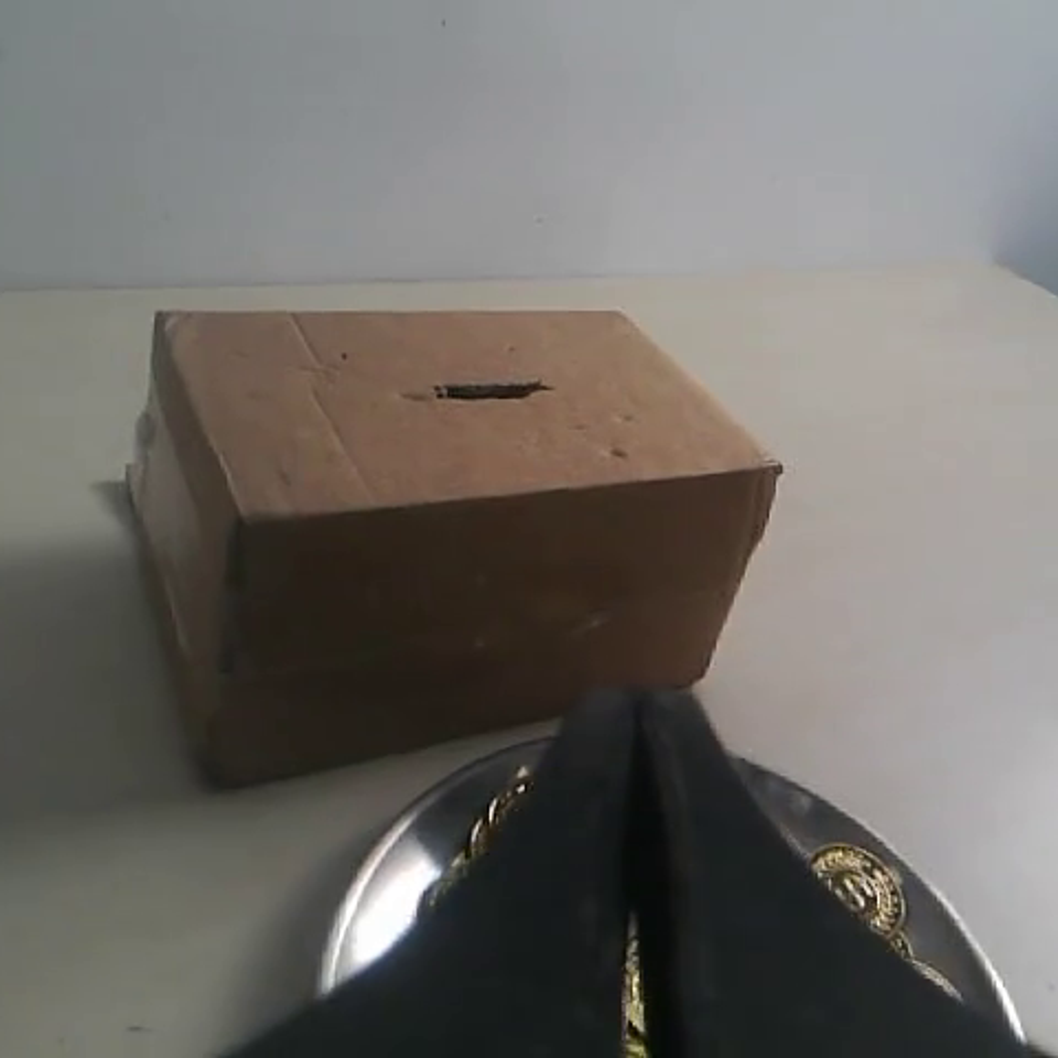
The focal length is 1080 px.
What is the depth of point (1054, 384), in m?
0.824
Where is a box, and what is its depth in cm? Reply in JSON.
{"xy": [441, 530], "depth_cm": 32.8}
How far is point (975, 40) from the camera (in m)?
0.887
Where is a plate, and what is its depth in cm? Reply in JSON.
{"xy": [386, 893], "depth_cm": 31.4}
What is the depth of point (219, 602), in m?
0.309
